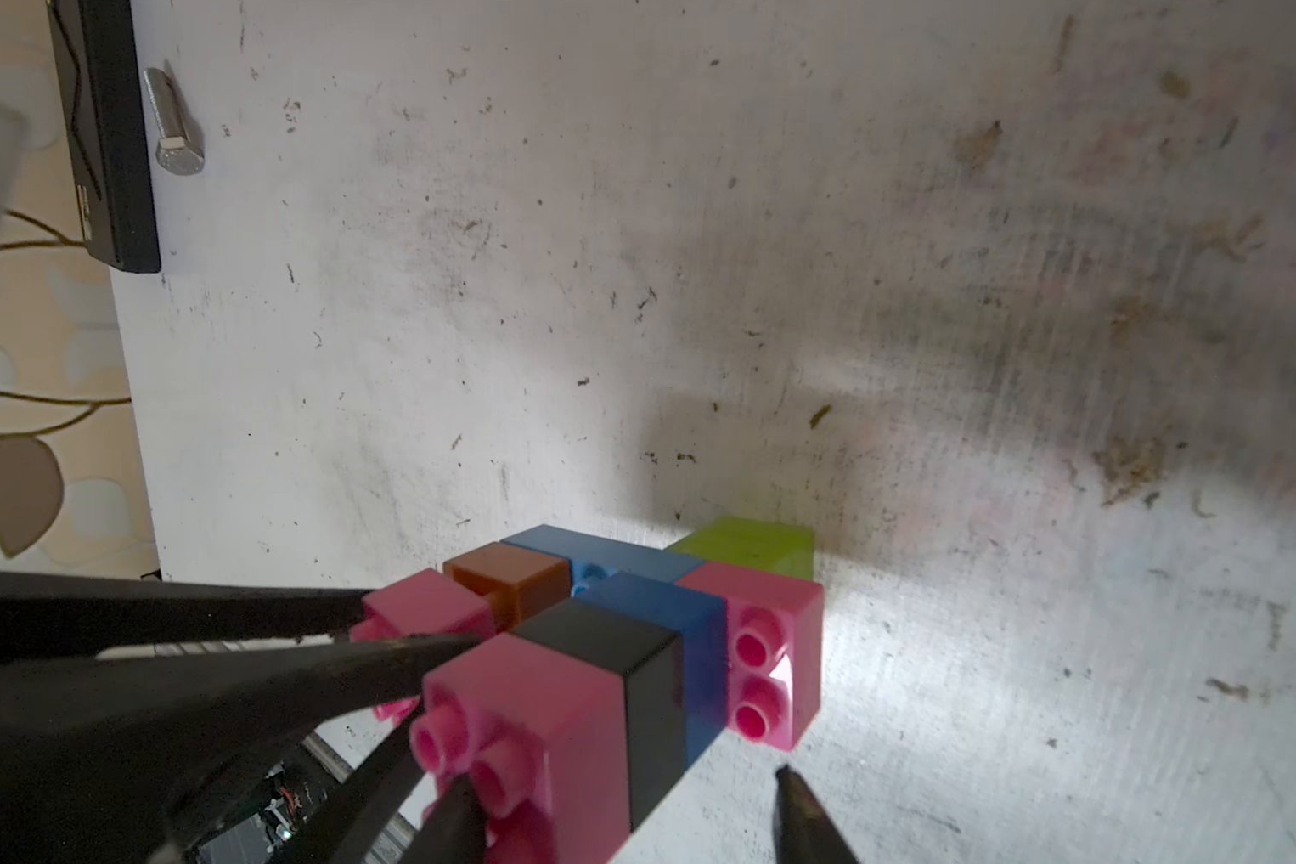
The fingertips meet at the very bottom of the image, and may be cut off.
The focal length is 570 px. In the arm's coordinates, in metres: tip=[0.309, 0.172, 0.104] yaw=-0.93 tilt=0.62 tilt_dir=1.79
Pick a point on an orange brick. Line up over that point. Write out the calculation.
Orange brick: pixel (526, 579)
Spot straight below the gripper: (749, 676)
Offset right in the image: about -0.062 m
Offset up in the image: about 0.012 m
Image right, in the arm's axes = (cos(yaw), sin(yaw)) = (cos(-0.93), sin(-0.93)) = (0.598, -0.802)
Image up, in the arm's axes = (-sin(yaw), cos(yaw)) = (0.802, 0.598)
Move = offset right * image right + offset up * image up = -0.062 * (0.598, -0.802) + 0.012 * (0.802, 0.598) = (-0.027, 0.057) m
New position = tip + move = (0.309, 0.172) + (-0.027, 0.057) = (0.282, 0.229) m
Distance to move = sqrt((-0.027)^2 + 0.057^2) = 0.063 m
Lined up to begin with (within 0.02 m)? 0.063 >= 0.02, so no
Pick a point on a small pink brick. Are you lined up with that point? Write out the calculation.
Small pink brick: pixel (774, 605)
Spot straight below the gripper: (749, 676)
Offset right in the image: about 0.003 m
Offset up in the image: about 0.016 m
Image right, in the arm's axes = (cos(yaw), sin(yaw)) = (cos(-0.93), sin(-0.93)) = (0.598, -0.802)
Image up, in the arm's axes = (-sin(yaw), cos(yaw)) = (0.802, 0.598)
Move = offset right * image right + offset up * image up = 0.003 * (0.598, -0.802) + 0.016 * (0.802, 0.598) = (0.015, 0.007) m
New position = tip + move = (0.309, 0.172) + (0.015, 0.007) = (0.324, 0.179) m
Distance to move = sqrt(0.015^2 + 0.007^2) = 0.017 m
Lined up (within 0.02 m)? 0.017 < 0.02, so yes
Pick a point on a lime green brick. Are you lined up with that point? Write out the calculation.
Lime green brick: pixel (735, 541)
Spot straight below the gripper: (749, 676)
Offset right in the image: about -0.022 m
Offset up in the image: about 0.016 m
Image right, in the arm's axes = (cos(yaw), sin(yaw)) = (cos(-0.93), sin(-0.93)) = (0.598, -0.802)
Image up, in the arm's axes = (-sin(yaw), cos(yaw)) = (0.802, 0.598)
Move = offset right * image right + offset up * image up = -0.022 * (0.598, -0.802) + 0.016 * (0.802, 0.598) = (0.000, 0.027) m
New position = tip + move = (0.309, 0.172) + (0.000, 0.027) = (0.309, 0.199) m
Distance to move = sqrt(0.000^2 + 0.027^2) = 0.027 m
Lined up (within 0.02 m)? 0.027 >= 0.02, so no
